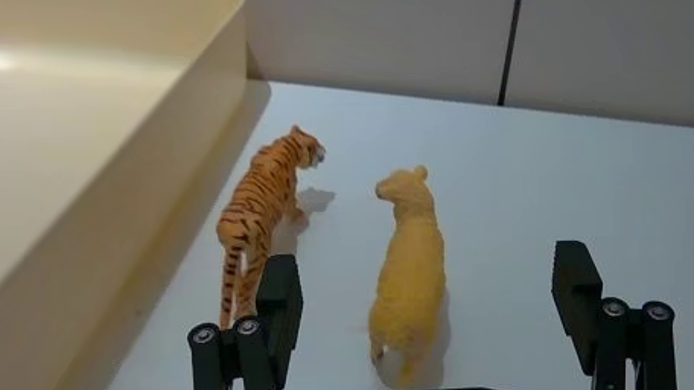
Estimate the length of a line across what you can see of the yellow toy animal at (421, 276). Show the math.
Physical size ≈ 2.7 cm
Endpoints: (380, 275), (445, 278)
Size in the image = √((445 - 380)² + (278 - 275)²) = 65 px
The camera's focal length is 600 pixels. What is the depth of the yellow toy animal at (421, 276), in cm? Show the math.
Distance from the camera = focal length × physical size / size in the image = 600 × 2.7 / 65 = 24.9 cm
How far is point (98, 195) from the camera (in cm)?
23.4
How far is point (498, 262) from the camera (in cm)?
32.5
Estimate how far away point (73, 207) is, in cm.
21.6
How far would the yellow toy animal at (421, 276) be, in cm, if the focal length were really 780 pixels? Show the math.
Distance from the camera = focal length × physical size / size in the image = 780 × 2.7 / 65 = 32.4 cm
